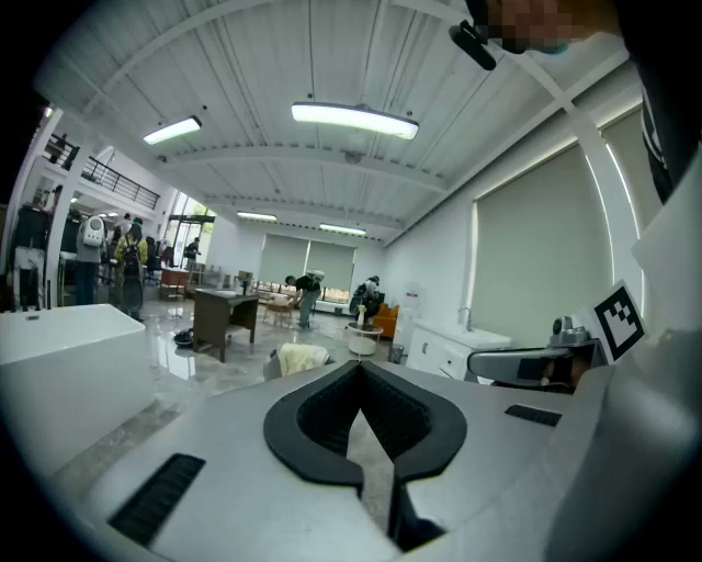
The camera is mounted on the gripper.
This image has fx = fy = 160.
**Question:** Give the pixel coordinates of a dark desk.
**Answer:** (225, 317)

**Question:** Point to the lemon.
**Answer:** not in this picture

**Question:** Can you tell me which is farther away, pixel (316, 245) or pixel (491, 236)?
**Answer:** pixel (316, 245)

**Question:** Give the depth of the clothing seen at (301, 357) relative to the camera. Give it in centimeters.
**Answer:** 56

